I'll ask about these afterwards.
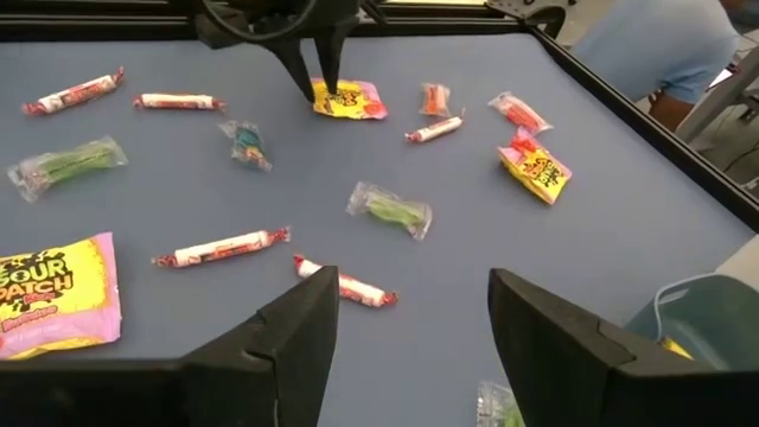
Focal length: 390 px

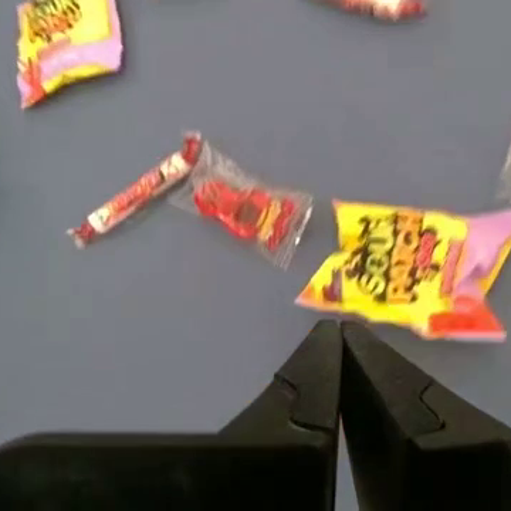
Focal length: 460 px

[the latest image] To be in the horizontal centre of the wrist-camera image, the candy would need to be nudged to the right.
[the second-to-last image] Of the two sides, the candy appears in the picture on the left.
